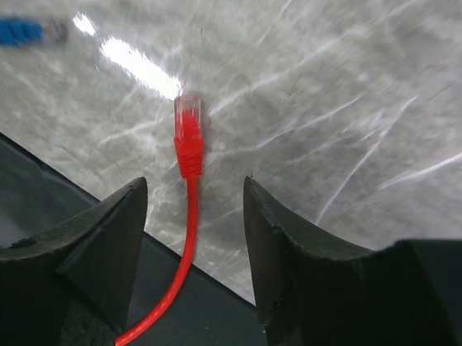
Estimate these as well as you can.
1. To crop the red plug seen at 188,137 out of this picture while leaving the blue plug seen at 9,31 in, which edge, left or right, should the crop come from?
right
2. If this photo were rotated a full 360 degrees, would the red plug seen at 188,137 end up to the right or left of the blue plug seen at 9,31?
right
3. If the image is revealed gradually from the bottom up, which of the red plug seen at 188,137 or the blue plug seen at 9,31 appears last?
the blue plug
